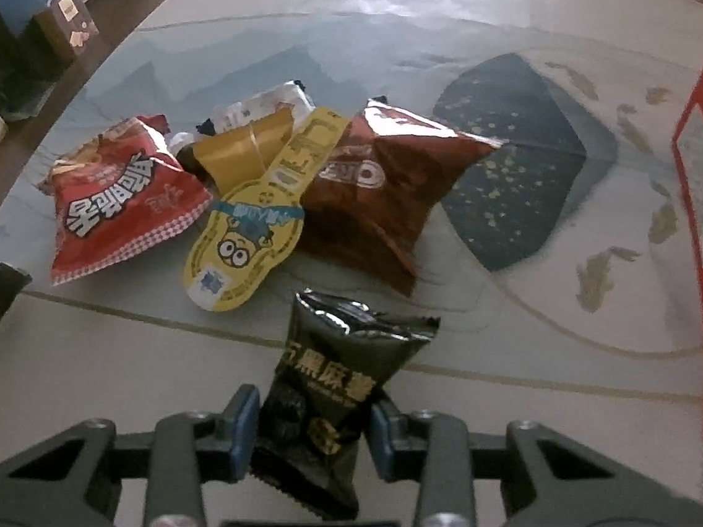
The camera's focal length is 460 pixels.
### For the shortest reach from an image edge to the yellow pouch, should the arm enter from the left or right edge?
left

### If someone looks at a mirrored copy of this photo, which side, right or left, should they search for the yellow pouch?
right

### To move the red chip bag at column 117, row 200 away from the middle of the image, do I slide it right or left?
left

